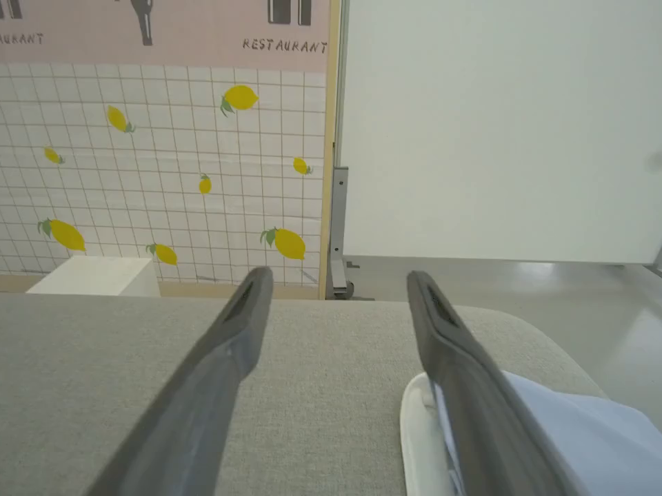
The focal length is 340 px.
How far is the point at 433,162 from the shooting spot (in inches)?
39.44

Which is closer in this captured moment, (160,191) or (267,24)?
(267,24)

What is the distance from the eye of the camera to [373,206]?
41.73 inches

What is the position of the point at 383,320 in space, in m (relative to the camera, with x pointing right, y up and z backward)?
(0.063, -0.087, -0.407)

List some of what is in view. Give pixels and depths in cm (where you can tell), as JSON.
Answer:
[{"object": "garment", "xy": [589, 433]}, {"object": "plain white board", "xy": [507, 138], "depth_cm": 97.4}]

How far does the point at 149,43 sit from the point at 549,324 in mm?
1265

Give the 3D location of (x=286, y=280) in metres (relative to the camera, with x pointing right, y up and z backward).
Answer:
(-0.124, -0.091, -0.967)

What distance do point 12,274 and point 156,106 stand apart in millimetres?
695

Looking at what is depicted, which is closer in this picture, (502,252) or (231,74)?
(231,74)

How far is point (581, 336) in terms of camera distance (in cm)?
96.7

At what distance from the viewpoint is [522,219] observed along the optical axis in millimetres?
1090

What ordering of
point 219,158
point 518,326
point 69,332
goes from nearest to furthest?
1. point 69,332
2. point 518,326
3. point 219,158

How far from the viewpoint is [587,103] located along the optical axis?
3.063ft

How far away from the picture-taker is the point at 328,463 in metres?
0.241

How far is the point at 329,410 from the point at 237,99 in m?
0.695

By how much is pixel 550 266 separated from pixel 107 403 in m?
1.471

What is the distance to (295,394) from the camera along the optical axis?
295 millimetres

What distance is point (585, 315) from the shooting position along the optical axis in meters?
1.047
